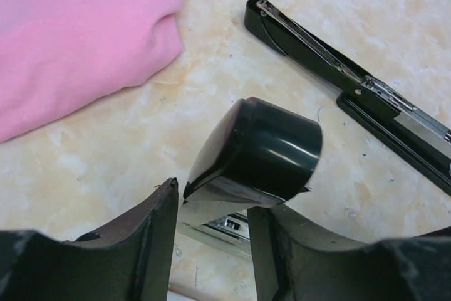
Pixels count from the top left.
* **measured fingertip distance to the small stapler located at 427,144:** 232 mm
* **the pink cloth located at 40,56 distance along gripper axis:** 109 mm
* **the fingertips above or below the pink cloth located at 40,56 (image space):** below
